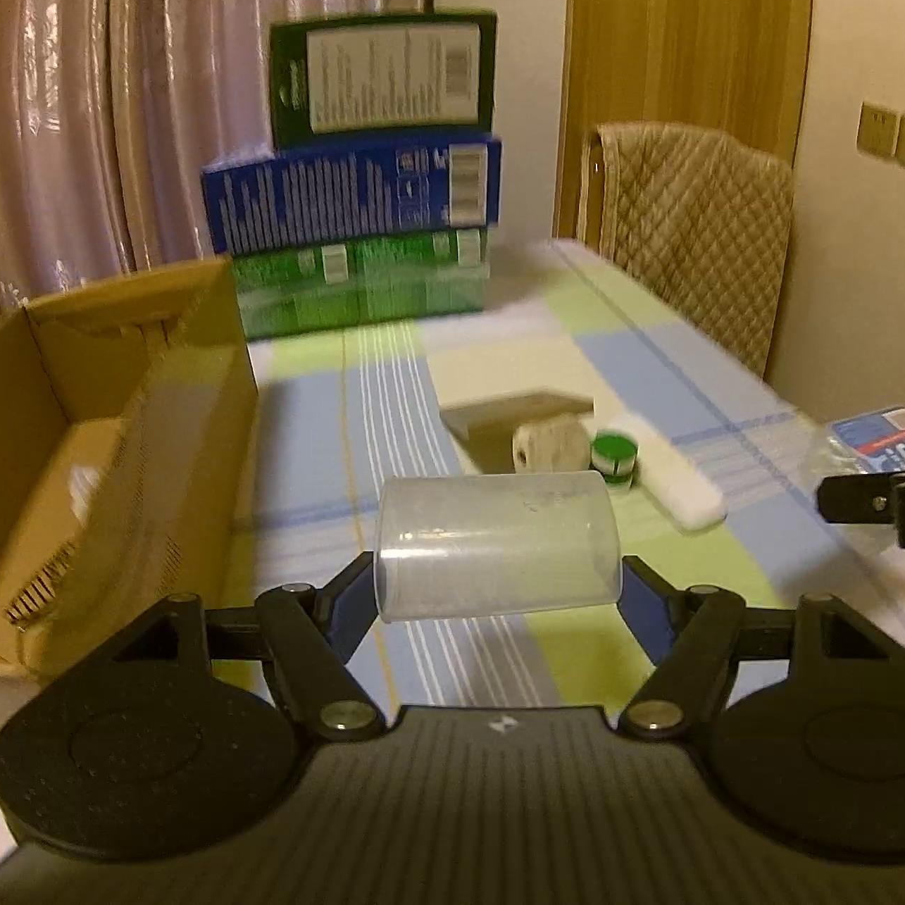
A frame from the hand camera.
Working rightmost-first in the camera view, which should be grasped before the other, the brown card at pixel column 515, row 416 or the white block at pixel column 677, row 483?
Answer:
The white block
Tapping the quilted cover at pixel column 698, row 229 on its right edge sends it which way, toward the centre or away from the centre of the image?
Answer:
Toward the centre
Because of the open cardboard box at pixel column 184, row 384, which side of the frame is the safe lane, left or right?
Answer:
Right
